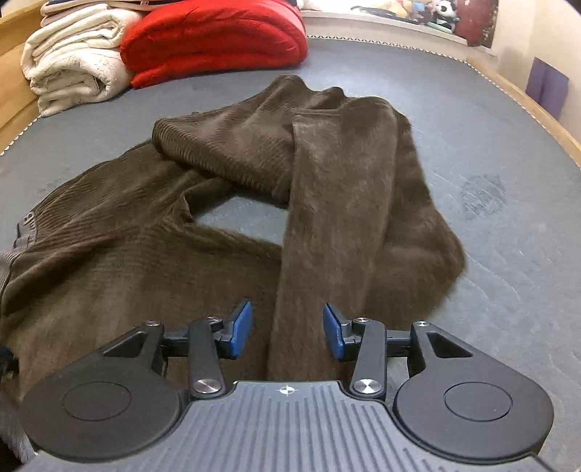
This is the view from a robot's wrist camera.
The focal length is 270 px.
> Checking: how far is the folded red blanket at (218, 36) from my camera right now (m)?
0.590 metres
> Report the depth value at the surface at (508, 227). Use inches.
14.1 inches
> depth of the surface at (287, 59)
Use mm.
719 millimetres
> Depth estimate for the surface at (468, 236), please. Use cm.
35.2 centimetres
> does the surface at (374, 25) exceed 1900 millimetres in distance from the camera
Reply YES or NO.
NO
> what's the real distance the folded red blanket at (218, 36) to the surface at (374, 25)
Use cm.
84.3 centimetres
